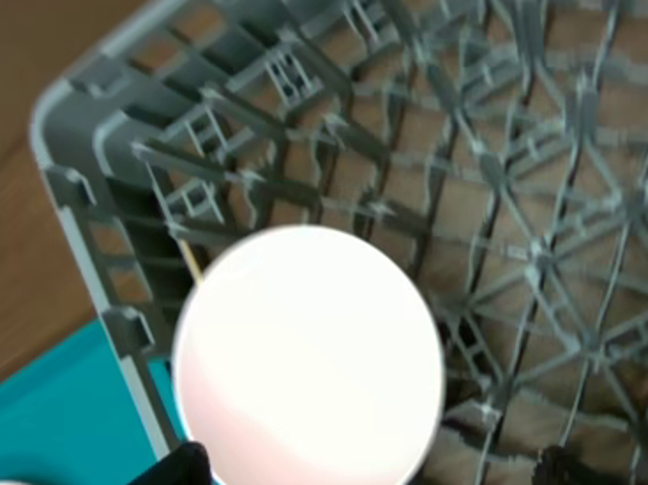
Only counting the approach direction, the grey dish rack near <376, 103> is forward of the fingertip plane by 302 millimeters.
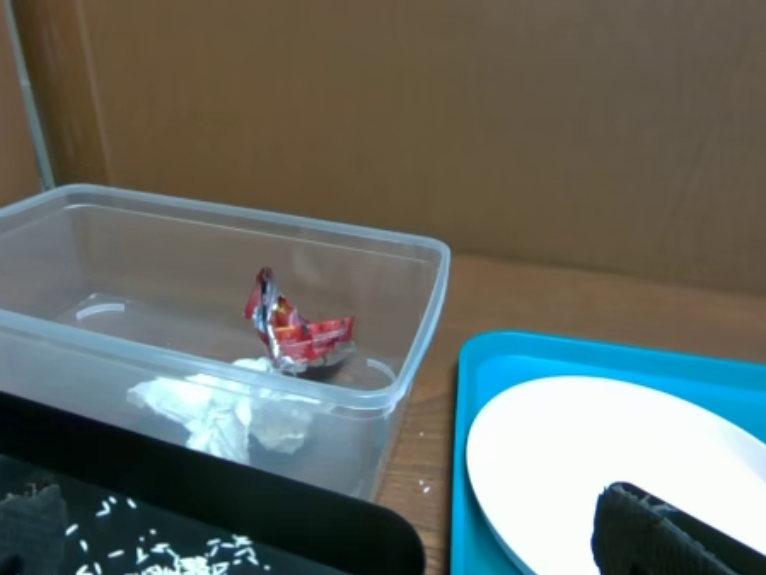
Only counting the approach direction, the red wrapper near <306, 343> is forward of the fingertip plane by 228 millimeters.
